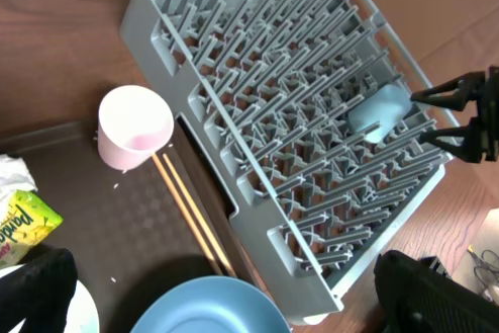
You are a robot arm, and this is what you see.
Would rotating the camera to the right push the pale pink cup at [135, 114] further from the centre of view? Yes
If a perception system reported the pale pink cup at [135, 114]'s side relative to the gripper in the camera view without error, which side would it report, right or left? Left
